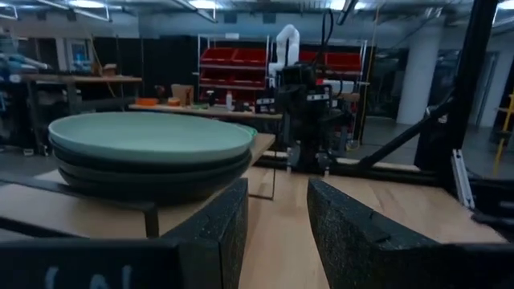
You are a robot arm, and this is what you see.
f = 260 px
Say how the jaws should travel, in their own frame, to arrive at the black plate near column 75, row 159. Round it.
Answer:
left by 15 cm / down by 2 cm / forward by 9 cm
